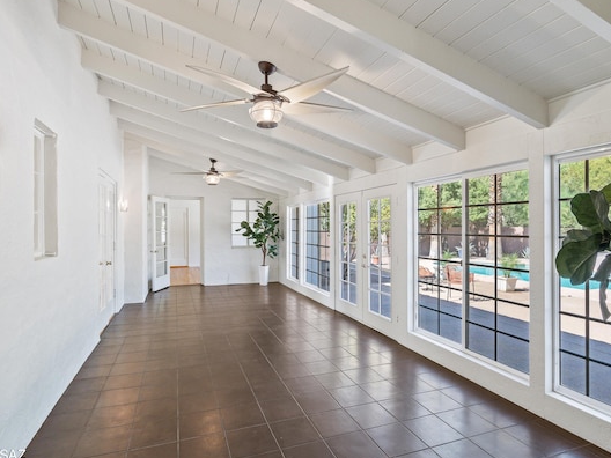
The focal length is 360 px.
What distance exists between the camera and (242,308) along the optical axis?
6695mm

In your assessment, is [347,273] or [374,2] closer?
[374,2]

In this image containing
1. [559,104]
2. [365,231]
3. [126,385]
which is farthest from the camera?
[365,231]

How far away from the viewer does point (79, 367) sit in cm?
367

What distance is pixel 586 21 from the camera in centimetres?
185

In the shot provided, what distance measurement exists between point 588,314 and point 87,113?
17.1 ft

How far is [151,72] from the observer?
4.09m

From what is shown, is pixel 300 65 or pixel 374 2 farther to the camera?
pixel 300 65

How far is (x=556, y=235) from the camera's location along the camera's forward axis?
284cm

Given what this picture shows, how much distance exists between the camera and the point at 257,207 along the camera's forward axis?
31.8ft

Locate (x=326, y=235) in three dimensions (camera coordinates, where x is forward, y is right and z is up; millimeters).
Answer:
(7046, 405, -124)

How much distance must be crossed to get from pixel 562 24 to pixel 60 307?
4103mm

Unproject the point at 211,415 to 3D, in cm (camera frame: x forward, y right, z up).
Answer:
(283, -74, -147)

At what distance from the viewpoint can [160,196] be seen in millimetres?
8669

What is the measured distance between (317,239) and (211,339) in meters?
3.38

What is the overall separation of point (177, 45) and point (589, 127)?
3.38 metres

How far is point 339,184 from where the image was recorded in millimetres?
6309

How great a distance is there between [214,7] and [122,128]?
4.55m

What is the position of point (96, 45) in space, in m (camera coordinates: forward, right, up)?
(3.80, -2.22, 1.94)

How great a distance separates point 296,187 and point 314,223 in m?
0.99

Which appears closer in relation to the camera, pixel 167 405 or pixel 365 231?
pixel 167 405

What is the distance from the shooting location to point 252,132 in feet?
17.8

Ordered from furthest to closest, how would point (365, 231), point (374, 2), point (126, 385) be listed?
point (365, 231) > point (126, 385) > point (374, 2)
